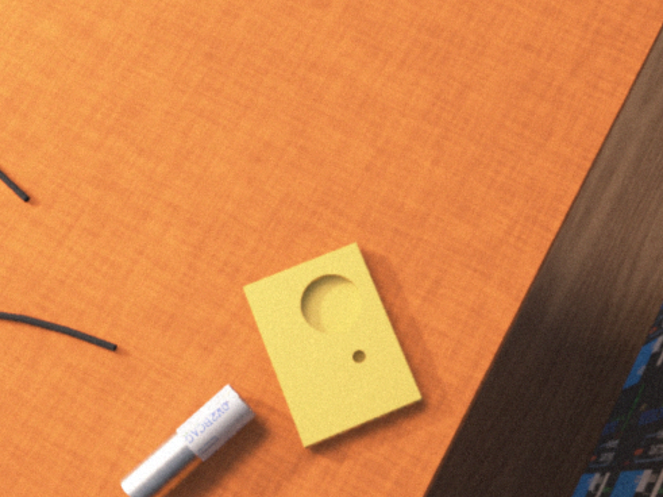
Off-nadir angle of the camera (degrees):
18
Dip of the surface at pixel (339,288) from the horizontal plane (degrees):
0
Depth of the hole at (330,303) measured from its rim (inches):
0.2
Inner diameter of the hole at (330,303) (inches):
1.3
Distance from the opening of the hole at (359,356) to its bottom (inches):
0.2
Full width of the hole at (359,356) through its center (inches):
0.3
